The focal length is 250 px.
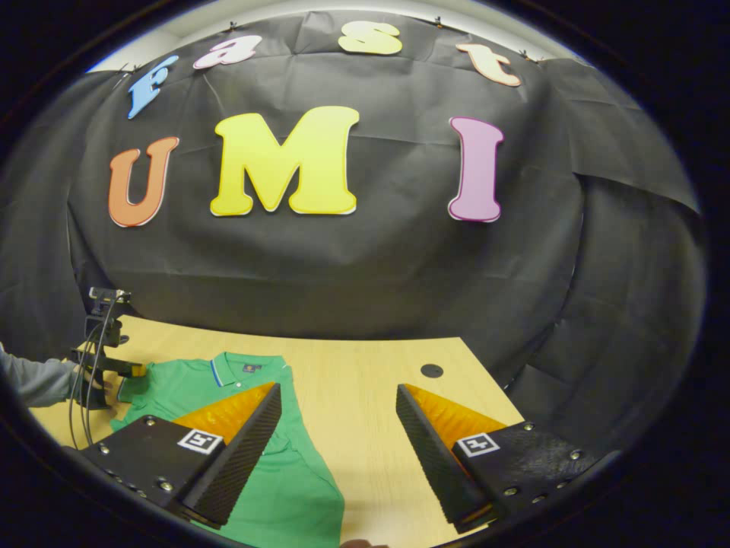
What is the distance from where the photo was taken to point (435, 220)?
0.54m

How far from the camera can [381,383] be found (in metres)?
0.45

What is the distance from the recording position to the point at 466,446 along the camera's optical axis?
0.06 meters

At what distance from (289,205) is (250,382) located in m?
0.44

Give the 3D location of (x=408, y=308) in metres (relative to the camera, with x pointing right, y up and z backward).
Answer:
(0.111, -0.098, -0.606)

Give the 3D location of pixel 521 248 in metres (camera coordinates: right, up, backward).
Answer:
(0.434, 0.082, -0.573)

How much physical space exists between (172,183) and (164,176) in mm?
46

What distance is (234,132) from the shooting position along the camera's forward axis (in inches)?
17.75

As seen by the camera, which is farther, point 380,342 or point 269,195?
point 380,342

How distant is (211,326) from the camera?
1.883 feet

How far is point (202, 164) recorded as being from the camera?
46.2 cm

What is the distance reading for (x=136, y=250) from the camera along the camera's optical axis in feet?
1.57

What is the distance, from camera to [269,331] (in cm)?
59.6

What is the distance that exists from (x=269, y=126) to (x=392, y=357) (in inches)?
27.47

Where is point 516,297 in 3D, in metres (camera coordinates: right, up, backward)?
(0.444, -0.074, -0.611)

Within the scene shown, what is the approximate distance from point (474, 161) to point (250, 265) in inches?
24.09

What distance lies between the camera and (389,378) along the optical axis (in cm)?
46.7

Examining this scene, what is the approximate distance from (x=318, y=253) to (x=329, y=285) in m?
0.09

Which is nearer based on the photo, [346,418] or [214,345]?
[346,418]

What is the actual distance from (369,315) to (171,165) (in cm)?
72.3
